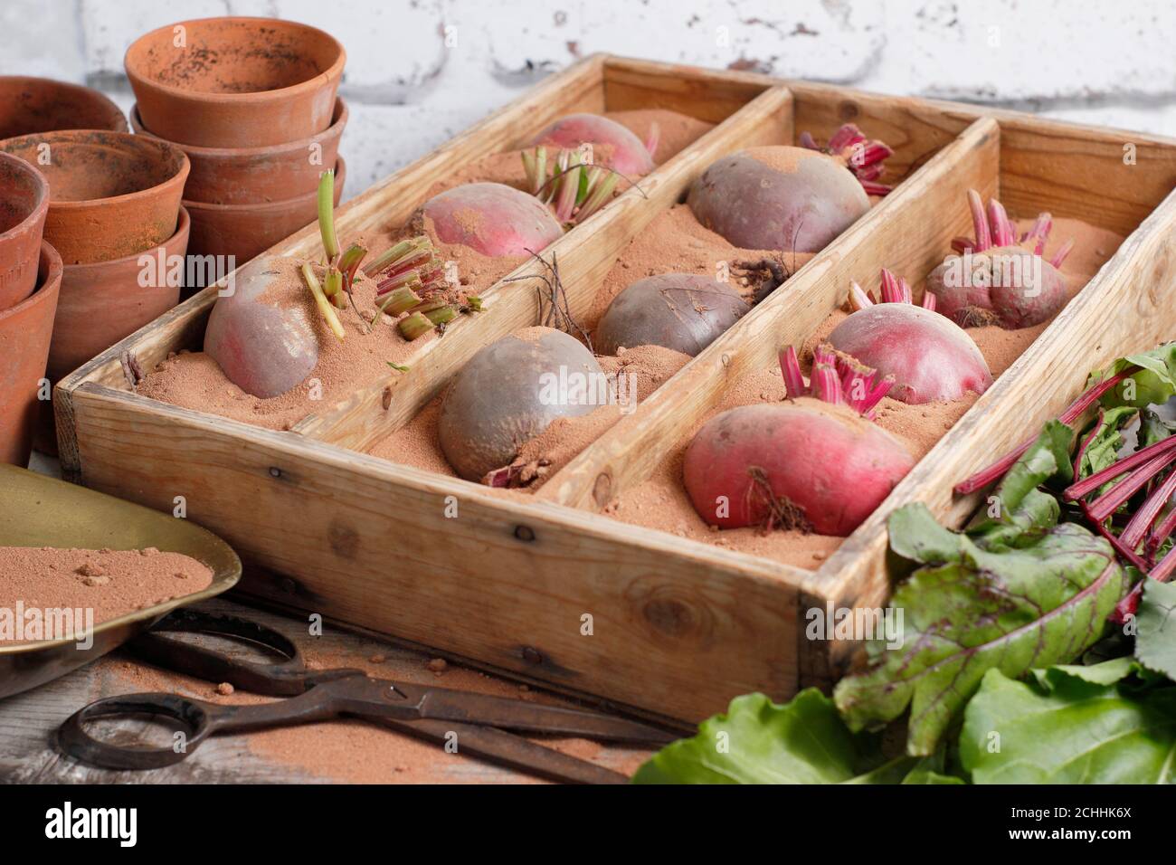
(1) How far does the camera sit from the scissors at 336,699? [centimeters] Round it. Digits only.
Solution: 73
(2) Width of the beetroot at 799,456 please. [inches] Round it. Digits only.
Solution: 3
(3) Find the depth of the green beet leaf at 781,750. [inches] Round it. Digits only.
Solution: 27
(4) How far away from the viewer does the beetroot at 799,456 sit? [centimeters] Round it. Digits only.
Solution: 75
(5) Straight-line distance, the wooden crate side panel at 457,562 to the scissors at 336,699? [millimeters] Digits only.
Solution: 64
